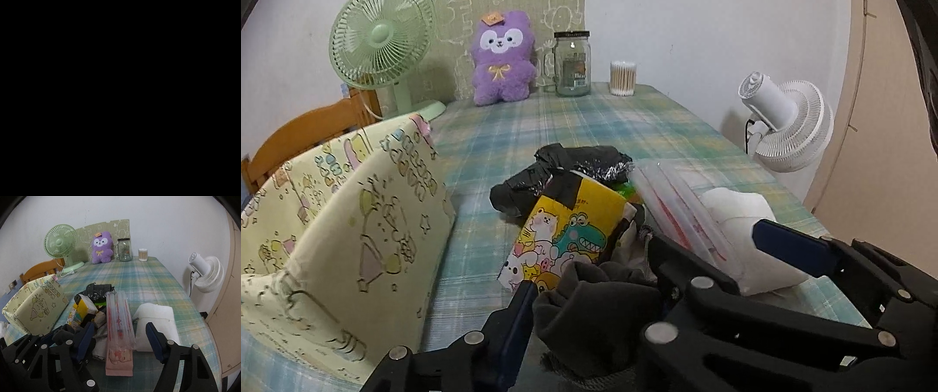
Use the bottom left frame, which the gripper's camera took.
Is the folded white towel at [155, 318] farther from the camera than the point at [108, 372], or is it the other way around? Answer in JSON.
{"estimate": "folded white towel at [155, 318]"}
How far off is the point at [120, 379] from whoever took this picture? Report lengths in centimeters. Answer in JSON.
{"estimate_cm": 9.4}
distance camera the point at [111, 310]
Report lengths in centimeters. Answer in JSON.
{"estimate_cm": 14.3}
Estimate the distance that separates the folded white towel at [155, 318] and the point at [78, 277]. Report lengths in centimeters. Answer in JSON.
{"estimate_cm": 38.9}
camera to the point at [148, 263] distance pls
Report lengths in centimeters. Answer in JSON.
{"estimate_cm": 44.8}
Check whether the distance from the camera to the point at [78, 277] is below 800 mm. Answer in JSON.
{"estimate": true}
